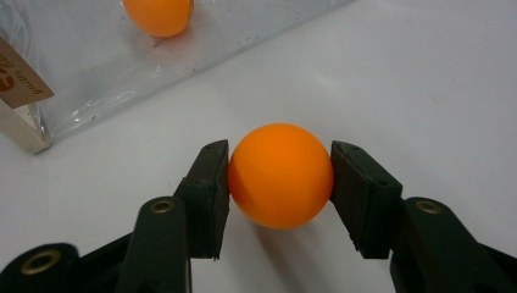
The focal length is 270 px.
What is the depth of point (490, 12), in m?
0.186
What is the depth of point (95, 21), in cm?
18.1
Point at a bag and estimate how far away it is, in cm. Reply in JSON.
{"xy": [159, 16], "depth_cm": 15.2}
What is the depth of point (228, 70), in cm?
16.5
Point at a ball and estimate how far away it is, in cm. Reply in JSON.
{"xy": [281, 177], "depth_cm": 7.5}
